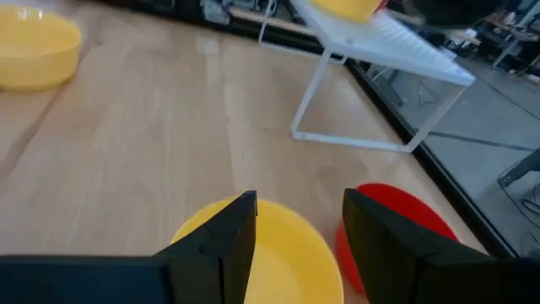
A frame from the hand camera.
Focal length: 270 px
larger camera distance the yellow bowl at (270, 254) or the spot at pixel (315, 165): the spot at pixel (315, 165)
the spot at pixel (219, 129) distance from viewpoint: 34.2 centimeters
true distance the red bowl at (407, 205) to the yellow bowl at (270, 254): 15.6 centimeters
straight-line distance the spot at pixel (286, 291) to the spot at pixel (315, 165): 16.8 centimeters
the red bowl at (407, 205) z distance from camera: 28.5 centimeters
estimated depth of the spot at pixel (286, 291): 21.5 centimeters
closer one (the spot at pixel (496, 135), the spot at pixel (202, 16)): the spot at pixel (202, 16)
